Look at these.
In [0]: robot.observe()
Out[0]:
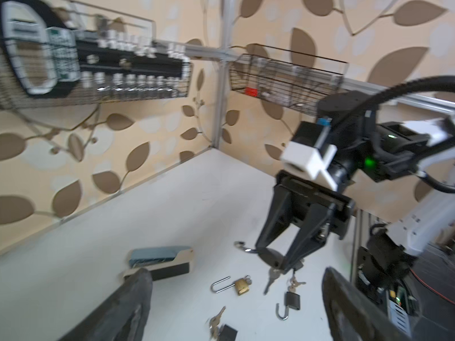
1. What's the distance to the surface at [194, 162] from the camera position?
~86.7 cm
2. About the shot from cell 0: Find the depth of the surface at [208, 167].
~85.3 cm
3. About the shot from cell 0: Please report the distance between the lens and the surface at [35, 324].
~36.4 cm
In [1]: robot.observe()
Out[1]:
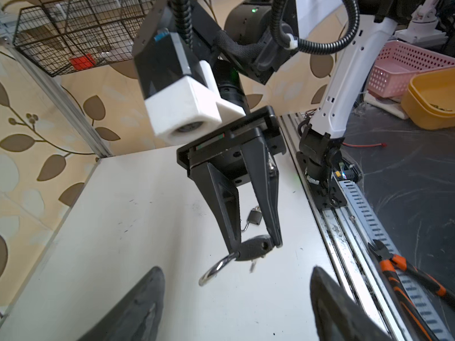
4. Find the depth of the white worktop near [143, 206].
~57.0 cm
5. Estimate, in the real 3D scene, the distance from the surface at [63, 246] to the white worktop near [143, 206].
~21.7 cm
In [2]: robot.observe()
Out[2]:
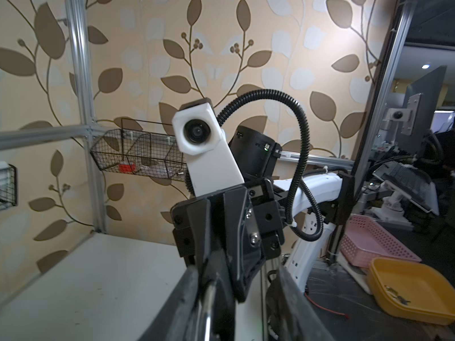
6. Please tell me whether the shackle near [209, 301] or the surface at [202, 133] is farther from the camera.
The surface at [202, 133]
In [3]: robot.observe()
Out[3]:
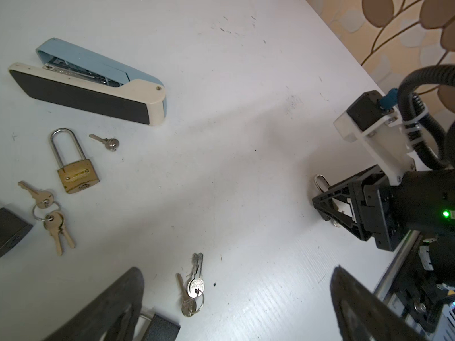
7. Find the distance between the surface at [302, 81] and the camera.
~38.4 cm
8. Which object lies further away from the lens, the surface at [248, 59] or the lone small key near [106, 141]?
The surface at [248, 59]
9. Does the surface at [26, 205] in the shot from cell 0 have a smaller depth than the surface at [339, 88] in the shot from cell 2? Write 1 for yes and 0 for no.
1
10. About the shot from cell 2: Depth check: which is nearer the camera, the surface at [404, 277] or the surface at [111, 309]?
The surface at [111, 309]
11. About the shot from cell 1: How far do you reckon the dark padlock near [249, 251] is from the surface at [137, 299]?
~8.4 cm
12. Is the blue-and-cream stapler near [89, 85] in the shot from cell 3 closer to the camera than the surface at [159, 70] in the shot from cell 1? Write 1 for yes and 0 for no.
0
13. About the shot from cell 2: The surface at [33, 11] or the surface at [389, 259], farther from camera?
The surface at [389, 259]
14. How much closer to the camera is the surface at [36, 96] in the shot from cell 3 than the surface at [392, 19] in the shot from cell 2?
31.1 cm
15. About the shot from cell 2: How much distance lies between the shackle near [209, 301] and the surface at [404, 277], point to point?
~94.2 cm
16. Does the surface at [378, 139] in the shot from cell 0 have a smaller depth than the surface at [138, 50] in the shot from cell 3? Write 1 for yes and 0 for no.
1
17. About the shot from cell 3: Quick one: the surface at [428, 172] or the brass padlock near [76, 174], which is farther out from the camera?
The brass padlock near [76, 174]
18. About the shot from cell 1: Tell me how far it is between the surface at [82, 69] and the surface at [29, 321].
~54.3 cm
